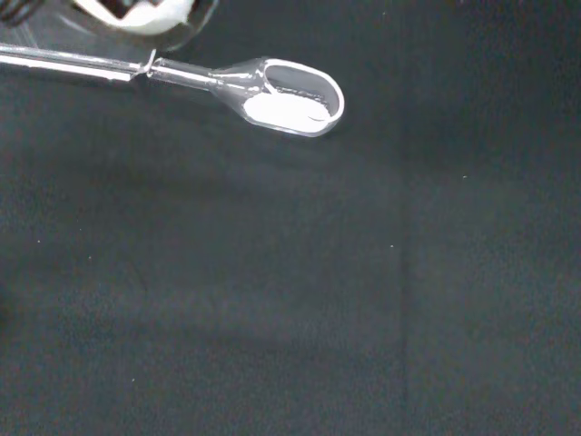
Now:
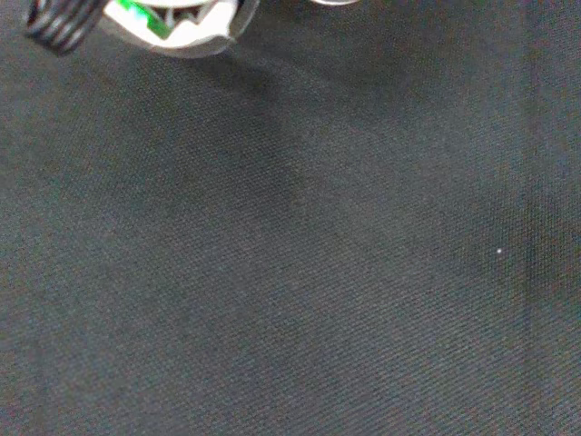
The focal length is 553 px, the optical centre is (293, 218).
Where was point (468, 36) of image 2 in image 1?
[378, 143]
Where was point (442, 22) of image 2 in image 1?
[365, 137]
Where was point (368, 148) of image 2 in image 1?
[333, 203]
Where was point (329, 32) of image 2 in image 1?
[311, 149]
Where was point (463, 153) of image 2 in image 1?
[377, 201]
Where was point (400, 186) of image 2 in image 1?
[349, 219]
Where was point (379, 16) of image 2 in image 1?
[335, 138]
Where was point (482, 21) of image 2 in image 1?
[385, 134]
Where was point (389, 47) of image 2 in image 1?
[340, 153]
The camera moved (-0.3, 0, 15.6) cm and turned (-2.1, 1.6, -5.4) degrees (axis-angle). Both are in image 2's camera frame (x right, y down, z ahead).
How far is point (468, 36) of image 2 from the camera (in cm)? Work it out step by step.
Same point in image 1: (378, 143)
Lens distortion: small
Without the rotation = (378, 143) rotated by (2.1, -1.6, 5.4) degrees = (370, 130)
Parallax in x = 370 - 468 = -98 px
Pixels from centre = 370 - 293 = 77 px
Depth = (focal length * move right - pixels from centre * move ahead) / parallax = (553 * (-0.3) - 77 * 15.6) / (-98) = (-165.9 - 1201.2) / (-98) = -1367.1 / (-98) = 13.9 cm
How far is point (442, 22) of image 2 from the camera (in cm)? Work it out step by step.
Same point in image 1: (365, 137)
Lens distortion: small
Without the rotation = (365, 137) rotated by (2.1, -1.6, 5.4) degrees = (358, 123)
Parallax in y = 123 - 22 = 101 px
Pixels from centre = 123 - 218 = -95 px
Depth = (focal length * move down - pixels from centre * move ahead) / parallax = (553 * 0 - (-95) * 15.6) / 101 = (0 - (-1482)) / 101 = 1482 / 101 = 14.7 cm
